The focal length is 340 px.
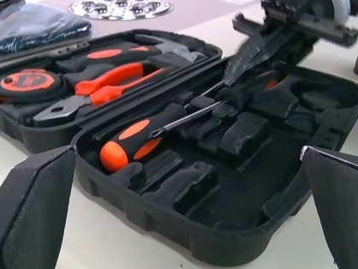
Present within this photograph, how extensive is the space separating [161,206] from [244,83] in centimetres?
16.1

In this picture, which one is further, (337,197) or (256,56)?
(256,56)

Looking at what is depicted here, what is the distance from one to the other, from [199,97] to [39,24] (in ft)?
0.975

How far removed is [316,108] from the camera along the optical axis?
30.1cm

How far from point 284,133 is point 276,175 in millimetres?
58

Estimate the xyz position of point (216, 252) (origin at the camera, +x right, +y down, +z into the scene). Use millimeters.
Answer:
(19, 59, 168)

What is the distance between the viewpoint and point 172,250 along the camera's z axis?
18.0 cm

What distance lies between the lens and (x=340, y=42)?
0.844 ft

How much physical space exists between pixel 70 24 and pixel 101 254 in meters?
0.391

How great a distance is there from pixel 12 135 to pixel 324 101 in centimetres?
26.6

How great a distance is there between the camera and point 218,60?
1.220 ft

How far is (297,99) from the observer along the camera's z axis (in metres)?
0.294

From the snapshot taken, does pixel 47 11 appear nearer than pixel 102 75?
No

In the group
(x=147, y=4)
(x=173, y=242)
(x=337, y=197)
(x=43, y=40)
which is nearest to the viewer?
(x=337, y=197)

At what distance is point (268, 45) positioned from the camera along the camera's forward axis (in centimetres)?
28.4

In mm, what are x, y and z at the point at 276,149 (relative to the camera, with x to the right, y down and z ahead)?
(73, 11, 257)

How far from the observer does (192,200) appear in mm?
197

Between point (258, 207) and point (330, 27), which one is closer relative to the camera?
point (258, 207)

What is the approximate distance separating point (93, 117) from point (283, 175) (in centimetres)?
13.9

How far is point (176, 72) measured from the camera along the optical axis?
0.325 meters

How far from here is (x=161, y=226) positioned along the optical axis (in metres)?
0.178

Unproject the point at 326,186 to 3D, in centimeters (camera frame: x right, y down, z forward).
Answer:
(4.0, 1.4, 9.3)

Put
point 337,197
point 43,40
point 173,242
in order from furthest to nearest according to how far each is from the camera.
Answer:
1. point 43,40
2. point 173,242
3. point 337,197
